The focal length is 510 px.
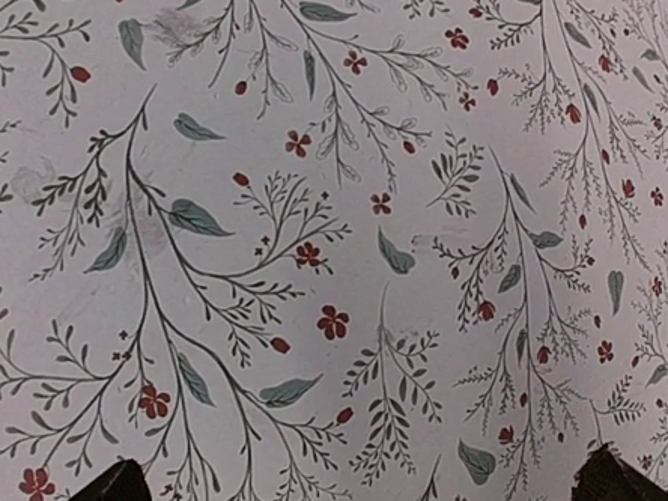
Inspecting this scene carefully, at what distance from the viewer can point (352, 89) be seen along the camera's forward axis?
0.902ft

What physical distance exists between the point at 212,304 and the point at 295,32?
15.5 cm

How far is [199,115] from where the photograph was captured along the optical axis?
245mm

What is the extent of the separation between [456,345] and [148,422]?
16.7 cm

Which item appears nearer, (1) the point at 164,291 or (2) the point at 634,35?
(1) the point at 164,291

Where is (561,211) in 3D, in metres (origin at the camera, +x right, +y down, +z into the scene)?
(0.151, -0.025, 0.316)

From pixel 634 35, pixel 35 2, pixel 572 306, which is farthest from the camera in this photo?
pixel 634 35

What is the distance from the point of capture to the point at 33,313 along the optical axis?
0.207 meters

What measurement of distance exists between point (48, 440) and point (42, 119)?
152mm

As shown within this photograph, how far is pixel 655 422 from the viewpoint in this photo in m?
0.328

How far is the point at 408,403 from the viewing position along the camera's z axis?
0.263 meters

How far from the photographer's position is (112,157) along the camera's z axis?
228 millimetres

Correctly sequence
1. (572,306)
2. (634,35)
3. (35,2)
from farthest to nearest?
(634,35)
(572,306)
(35,2)

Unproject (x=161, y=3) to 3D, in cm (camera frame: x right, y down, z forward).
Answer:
(-9.4, -13.2, 24.4)

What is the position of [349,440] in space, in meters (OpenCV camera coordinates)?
(0.007, 0.097, 0.250)

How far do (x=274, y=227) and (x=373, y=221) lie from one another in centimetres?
5.4

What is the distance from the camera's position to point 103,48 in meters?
0.231

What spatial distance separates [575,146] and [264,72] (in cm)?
22.1

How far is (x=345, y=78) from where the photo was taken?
0.275 meters

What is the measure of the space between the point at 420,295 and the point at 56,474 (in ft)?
0.680

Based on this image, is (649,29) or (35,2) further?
(649,29)

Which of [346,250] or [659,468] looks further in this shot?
[659,468]

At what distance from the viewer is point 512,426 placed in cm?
28.3
